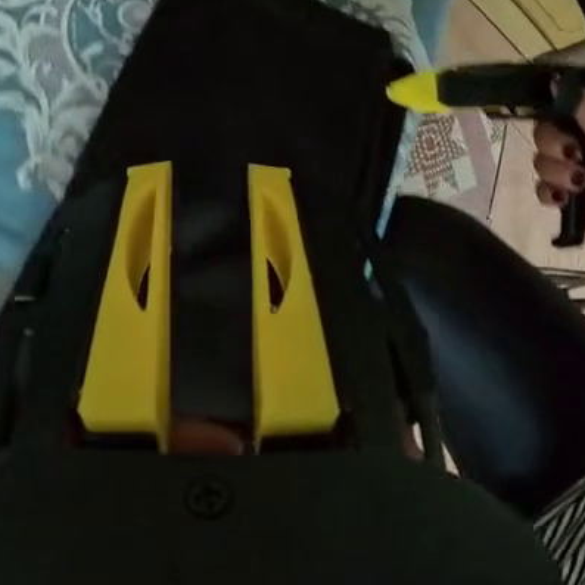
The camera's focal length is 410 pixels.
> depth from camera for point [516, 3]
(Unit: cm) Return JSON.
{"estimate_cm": 144.8}
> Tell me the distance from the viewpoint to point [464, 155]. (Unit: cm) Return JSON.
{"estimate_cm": 147.0}
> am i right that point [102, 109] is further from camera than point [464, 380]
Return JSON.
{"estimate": false}
